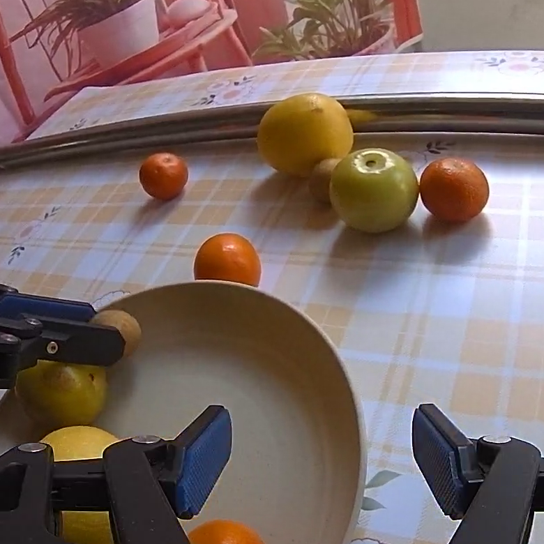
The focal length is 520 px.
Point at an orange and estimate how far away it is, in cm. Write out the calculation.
Location: (450, 184)
Endpoints: (419, 190), (489, 190)
Apparent size = 489 − 419 = 70 px
True size ≈ 3.8 cm
Depth = focal length × true size / apparent size = 520 × 3.8 / 70 = 28.2 cm
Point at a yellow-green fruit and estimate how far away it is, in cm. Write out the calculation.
Location: (303, 131)
Endpoints: (261, 157), (344, 110)
Apparent size = √((344 − 261)² + (157 − 110)²) = 95 px
True size ≈ 6.1 cm
Depth = focal length × true size / apparent size = 520 × 6.1 / 95 = 33.4 cm
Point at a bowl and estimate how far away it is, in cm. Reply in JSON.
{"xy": [218, 342], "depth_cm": 25.2}
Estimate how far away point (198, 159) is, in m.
0.400
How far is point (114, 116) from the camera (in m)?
0.527
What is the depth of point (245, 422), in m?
0.225
